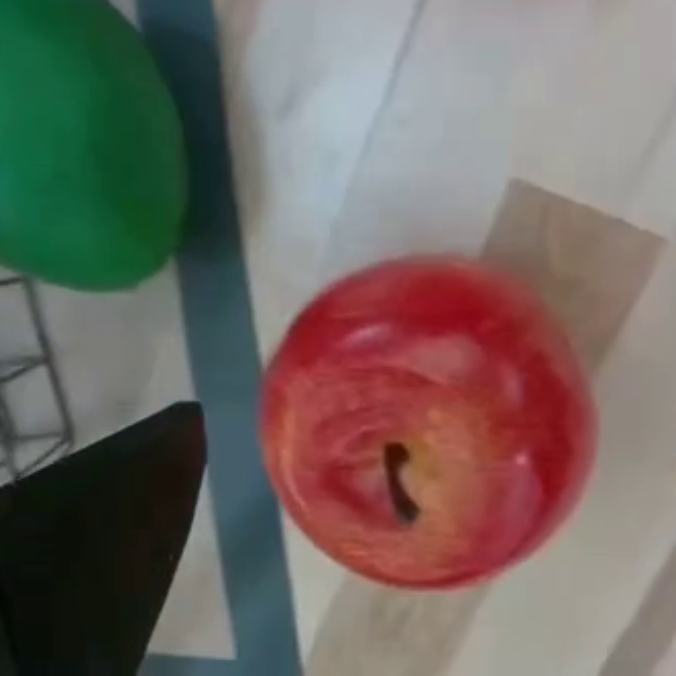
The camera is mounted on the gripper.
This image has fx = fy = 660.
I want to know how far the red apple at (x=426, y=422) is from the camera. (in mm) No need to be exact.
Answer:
136 mm
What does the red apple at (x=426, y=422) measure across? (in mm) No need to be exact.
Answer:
73 mm
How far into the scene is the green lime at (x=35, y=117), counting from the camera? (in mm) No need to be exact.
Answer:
147 mm
